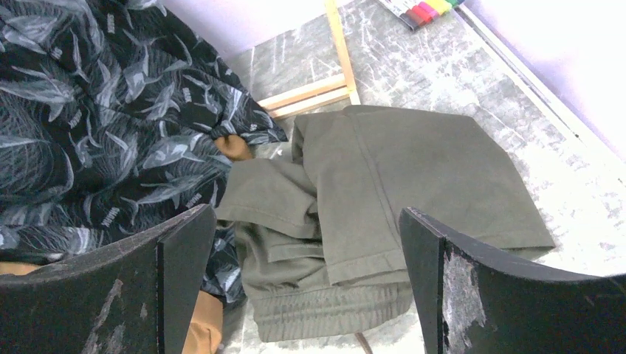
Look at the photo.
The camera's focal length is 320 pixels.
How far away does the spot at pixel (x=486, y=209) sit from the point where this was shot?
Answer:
around 34.5 cm
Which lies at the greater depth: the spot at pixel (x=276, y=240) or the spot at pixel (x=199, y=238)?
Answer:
the spot at pixel (x=276, y=240)
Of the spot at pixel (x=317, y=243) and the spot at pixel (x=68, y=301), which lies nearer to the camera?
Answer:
the spot at pixel (x=68, y=301)
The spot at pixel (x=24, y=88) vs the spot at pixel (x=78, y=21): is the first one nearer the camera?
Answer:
yes
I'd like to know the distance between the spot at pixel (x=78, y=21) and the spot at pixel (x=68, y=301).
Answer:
around 41.5 cm
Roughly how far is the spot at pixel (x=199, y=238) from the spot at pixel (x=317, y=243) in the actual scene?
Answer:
around 23.4 cm
